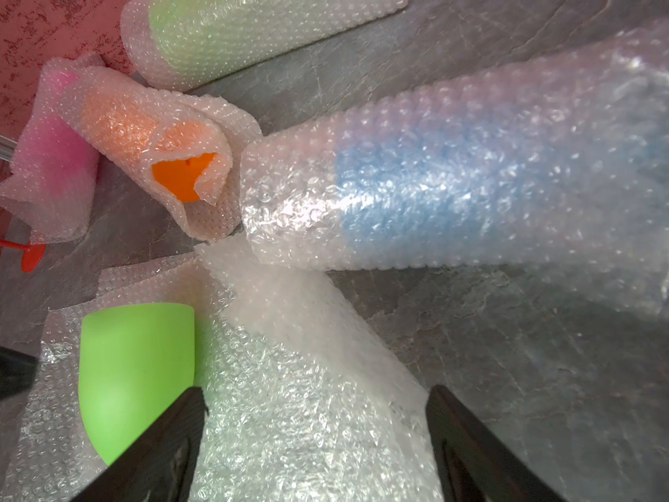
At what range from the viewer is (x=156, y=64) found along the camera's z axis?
0.310m

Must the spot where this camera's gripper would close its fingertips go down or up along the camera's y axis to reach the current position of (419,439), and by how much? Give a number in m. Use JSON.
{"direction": "down", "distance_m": 0.057}

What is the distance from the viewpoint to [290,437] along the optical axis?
0.665 ft

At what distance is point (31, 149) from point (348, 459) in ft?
1.659

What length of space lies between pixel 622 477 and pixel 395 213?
155mm

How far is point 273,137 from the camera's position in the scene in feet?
0.528

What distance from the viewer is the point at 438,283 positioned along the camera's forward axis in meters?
0.195

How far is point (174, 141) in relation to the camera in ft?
0.736

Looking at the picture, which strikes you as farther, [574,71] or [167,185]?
[167,185]

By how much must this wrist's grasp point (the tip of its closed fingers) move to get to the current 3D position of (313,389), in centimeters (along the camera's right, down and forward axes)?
(-0.8, 4.5, 11.0)

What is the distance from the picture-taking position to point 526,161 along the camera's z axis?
0.402 ft

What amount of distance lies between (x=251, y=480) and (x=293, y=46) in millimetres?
368

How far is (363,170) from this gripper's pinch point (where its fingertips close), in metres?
0.097

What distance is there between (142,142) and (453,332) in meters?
0.323

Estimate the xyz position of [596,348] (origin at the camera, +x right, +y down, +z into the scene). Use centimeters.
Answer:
(13.5, 4.7, 15.9)

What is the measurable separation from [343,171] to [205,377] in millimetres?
211

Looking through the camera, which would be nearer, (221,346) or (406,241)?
(406,241)

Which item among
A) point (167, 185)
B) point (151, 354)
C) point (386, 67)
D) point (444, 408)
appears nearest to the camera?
point (444, 408)

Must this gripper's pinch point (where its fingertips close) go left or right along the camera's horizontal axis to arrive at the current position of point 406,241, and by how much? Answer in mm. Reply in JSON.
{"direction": "right", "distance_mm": 43}

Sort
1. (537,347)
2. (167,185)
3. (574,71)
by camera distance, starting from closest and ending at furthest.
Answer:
(574,71) → (537,347) → (167,185)

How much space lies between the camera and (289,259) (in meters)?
0.166

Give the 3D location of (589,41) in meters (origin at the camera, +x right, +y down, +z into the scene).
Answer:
(0.167, -0.129, 0.199)

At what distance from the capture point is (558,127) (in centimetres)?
11.9

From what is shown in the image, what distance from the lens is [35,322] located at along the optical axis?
0.381 m

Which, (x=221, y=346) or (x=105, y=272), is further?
(x=105, y=272)

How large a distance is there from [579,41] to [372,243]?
0.653 ft

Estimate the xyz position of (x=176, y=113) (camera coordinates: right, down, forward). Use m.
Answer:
(-0.138, -0.111, 0.231)
